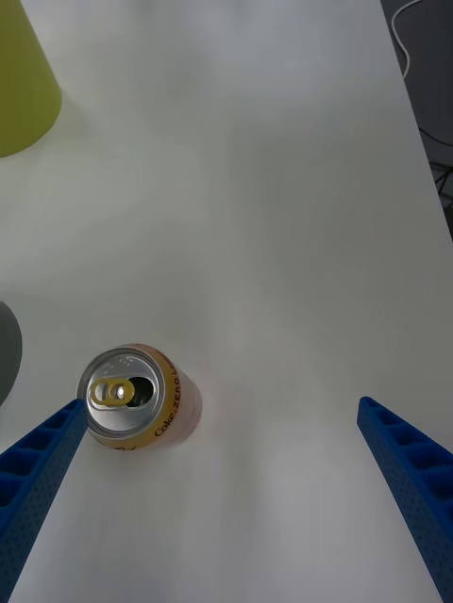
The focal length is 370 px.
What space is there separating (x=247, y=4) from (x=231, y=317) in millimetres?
466

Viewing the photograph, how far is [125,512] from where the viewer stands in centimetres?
30.5

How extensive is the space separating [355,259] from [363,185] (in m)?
0.093

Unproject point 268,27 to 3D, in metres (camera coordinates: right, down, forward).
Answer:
(0.059, -0.375, 0.498)

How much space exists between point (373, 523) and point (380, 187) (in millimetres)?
324

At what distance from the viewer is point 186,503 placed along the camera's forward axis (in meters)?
0.304

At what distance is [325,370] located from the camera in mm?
333

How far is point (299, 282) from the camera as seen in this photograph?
0.366m

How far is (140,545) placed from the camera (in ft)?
0.970

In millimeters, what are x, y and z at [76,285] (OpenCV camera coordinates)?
(-153, -18, 383)

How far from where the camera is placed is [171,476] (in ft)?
1.024

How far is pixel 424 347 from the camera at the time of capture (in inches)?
13.21

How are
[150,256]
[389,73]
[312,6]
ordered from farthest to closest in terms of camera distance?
[312,6]
[389,73]
[150,256]

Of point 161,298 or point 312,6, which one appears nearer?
point 161,298

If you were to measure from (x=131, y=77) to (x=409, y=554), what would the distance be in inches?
23.31

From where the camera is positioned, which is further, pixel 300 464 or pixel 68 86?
pixel 68 86

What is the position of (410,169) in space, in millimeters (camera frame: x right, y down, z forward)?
(204, -149, 406)

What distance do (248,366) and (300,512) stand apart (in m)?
0.124

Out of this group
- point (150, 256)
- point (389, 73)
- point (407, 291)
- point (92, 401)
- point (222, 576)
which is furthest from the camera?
point (389, 73)

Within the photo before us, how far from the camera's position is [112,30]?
51.9cm

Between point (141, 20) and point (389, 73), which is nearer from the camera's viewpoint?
point (389, 73)

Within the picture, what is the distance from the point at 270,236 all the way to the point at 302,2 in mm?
377

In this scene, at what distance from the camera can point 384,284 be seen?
1.180 ft
